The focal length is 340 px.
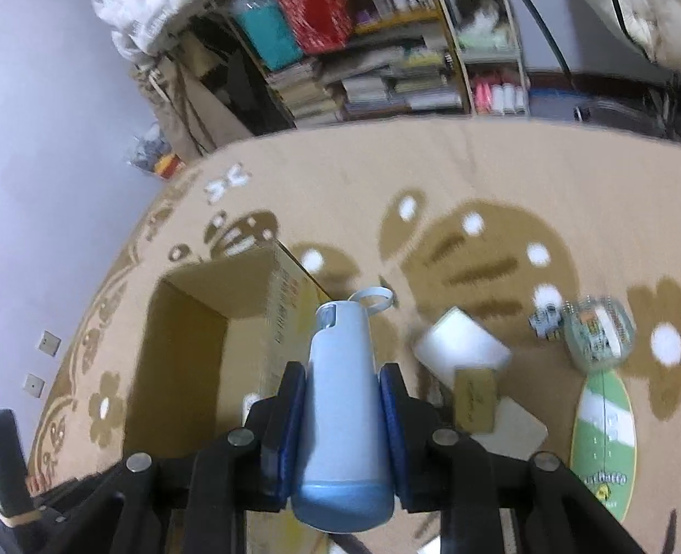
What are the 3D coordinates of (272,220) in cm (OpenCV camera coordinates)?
(-8.8, -7.4, 43.4)

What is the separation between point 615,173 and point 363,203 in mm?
302

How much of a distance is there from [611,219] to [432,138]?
24.6cm

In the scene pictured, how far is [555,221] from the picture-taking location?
10.80 inches

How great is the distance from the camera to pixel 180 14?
2.103ft

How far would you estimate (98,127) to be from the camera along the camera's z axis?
1029 millimetres

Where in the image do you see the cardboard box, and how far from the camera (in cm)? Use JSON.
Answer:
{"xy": [189, 360], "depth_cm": 30.4}

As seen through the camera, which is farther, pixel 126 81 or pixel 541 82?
pixel 126 81

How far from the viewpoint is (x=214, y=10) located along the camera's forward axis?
80.3 centimetres

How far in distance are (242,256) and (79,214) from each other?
1.27 metres

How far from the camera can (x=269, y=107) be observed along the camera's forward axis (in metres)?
1.24

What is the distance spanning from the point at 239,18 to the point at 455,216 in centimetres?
101.3

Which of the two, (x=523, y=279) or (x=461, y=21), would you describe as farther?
(x=461, y=21)

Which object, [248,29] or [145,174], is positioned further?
[145,174]

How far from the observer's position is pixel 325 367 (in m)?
0.12

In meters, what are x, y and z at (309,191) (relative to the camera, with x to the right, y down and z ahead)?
(-0.041, -0.113, 0.440)

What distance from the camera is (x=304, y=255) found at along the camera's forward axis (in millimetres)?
380

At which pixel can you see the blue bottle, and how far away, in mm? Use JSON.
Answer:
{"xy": [342, 405], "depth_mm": 97}

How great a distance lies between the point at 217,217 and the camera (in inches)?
19.51
